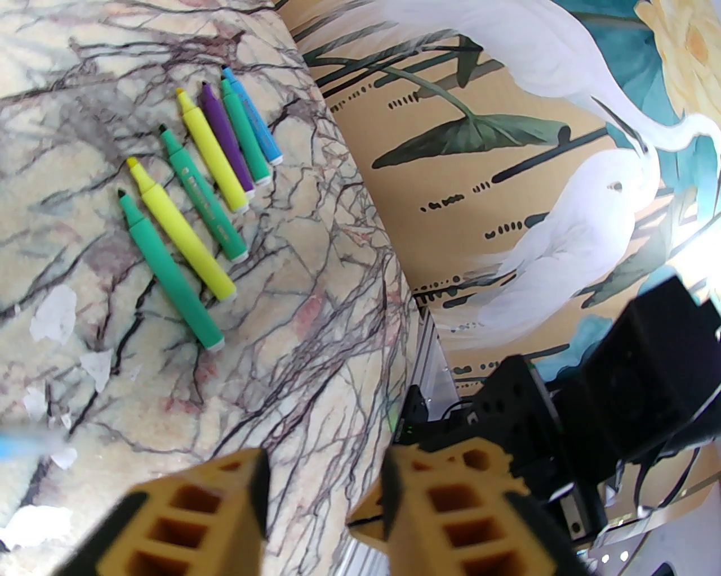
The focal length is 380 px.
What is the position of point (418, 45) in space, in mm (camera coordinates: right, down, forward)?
(151, -382, 521)

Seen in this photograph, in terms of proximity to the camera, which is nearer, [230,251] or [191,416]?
[191,416]

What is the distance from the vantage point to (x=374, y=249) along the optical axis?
1.809ft

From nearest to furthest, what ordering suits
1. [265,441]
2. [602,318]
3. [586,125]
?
[265,441], [586,125], [602,318]

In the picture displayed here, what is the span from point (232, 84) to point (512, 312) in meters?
0.627

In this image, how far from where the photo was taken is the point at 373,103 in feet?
1.939

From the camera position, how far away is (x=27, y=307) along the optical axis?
0.141m

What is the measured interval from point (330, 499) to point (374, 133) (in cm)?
55.5

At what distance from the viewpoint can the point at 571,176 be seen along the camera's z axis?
52.5 centimetres

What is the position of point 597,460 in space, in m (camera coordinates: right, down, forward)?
(0.111, 0.076, 0.107)

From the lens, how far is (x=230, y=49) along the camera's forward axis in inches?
14.09

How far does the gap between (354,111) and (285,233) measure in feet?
1.168

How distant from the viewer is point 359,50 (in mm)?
555

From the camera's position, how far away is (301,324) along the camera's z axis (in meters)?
0.348

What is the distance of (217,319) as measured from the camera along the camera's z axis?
0.851 ft

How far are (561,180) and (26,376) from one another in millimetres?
714

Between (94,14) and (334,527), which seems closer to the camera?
(94,14)
